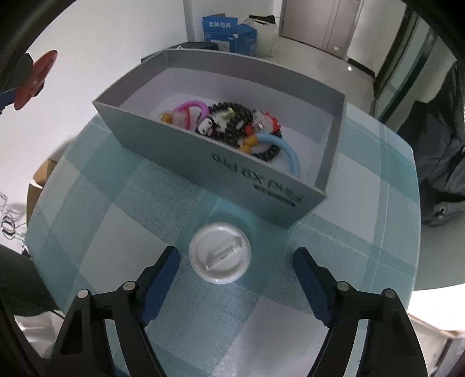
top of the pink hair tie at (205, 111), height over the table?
about 23 millimeters
